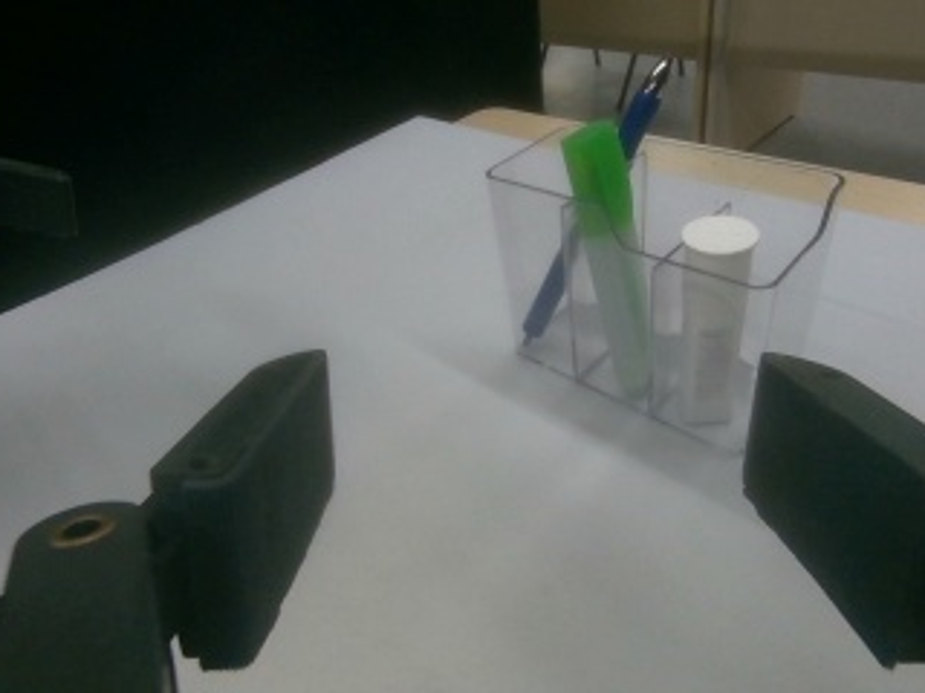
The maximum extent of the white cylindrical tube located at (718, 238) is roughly three inches.
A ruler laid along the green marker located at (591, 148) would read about five inches.
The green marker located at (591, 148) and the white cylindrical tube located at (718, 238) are two inches apart.
